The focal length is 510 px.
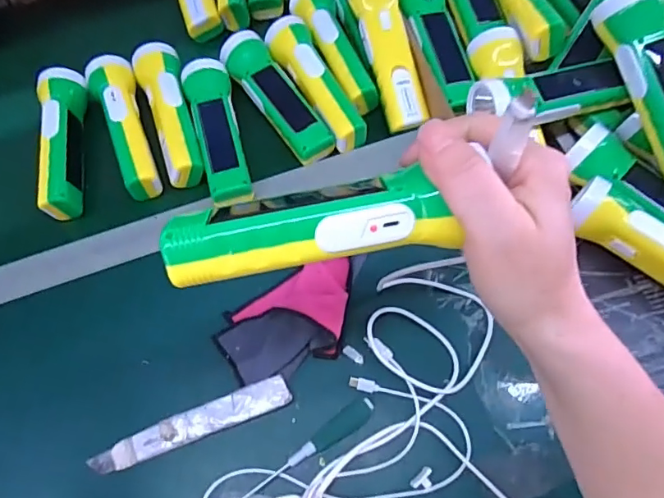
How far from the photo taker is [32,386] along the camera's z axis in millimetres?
423

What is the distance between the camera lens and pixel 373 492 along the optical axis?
41.0 centimetres

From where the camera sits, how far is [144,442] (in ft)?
1.382

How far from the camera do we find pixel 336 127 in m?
0.539

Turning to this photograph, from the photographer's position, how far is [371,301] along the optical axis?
474 mm

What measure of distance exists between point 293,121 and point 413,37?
16.1cm

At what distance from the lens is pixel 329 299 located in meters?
0.461

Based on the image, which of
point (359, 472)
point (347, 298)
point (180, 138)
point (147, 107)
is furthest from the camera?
point (147, 107)

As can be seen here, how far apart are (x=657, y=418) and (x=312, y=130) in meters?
0.392

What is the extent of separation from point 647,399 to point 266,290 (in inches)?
12.23

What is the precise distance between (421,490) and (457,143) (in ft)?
0.969

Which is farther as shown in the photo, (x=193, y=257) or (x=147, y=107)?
(x=147, y=107)

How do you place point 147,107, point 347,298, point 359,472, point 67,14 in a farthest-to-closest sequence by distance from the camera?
point 67,14 → point 147,107 → point 347,298 → point 359,472

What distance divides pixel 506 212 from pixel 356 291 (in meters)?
0.256

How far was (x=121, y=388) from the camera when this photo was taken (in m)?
0.450

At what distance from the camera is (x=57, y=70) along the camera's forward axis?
0.563m

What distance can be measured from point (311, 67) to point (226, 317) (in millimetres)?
282

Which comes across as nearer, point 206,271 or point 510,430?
point 206,271

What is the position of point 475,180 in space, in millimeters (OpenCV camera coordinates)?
(63, -30, 234)

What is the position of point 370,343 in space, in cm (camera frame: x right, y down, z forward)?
(3.3, 8.4, 45.6)

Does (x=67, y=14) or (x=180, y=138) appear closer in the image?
(x=180, y=138)

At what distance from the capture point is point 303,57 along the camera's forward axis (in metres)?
0.564

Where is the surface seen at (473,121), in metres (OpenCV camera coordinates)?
(0.071, -0.064, 0.268)
